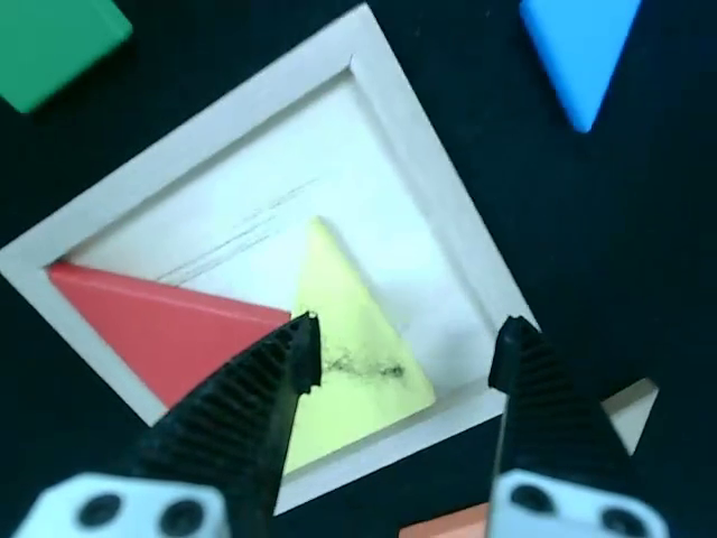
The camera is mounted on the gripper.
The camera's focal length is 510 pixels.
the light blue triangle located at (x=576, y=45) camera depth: 4.9 inches.
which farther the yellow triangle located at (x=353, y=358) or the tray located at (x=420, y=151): The yellow triangle.
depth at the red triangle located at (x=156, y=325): 6.1 inches.
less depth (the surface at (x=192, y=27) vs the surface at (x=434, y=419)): The surface at (x=192, y=27).
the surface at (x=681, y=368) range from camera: 6.7 inches.
